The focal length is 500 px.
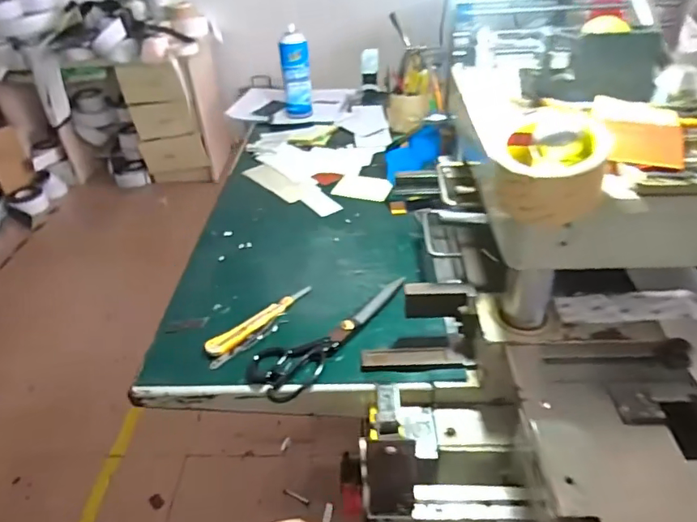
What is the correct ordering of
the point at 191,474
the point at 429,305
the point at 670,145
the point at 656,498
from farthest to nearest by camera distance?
the point at 191,474, the point at 429,305, the point at 670,145, the point at 656,498

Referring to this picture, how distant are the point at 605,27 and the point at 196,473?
149.1cm

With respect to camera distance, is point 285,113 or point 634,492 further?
point 285,113

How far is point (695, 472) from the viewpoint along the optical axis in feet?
1.334

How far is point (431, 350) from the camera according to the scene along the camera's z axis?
1.976ft

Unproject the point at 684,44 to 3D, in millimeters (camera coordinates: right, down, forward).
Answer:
(1438, -925, 2161)

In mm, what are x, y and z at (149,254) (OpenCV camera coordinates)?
(-931, -32, 2361)

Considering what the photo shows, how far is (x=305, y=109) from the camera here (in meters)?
1.199

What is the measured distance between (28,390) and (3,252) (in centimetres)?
99.0

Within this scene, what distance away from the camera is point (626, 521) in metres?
0.377

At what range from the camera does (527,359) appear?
504mm

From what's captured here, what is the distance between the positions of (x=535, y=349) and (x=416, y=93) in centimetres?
71.1

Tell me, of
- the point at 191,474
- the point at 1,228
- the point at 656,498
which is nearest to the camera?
the point at 656,498

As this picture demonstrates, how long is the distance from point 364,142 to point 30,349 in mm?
1554

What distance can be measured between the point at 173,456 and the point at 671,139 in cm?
153.1

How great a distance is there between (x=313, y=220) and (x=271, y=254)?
11.3 centimetres

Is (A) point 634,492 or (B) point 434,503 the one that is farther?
(B) point 434,503

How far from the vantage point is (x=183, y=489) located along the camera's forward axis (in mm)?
1458

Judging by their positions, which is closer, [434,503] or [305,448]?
[434,503]

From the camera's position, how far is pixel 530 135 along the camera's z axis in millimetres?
448

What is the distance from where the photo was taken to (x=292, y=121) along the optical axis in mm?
1187

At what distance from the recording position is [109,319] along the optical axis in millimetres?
2042

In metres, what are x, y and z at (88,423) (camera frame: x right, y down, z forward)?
(-0.852, 0.533, 1.656)
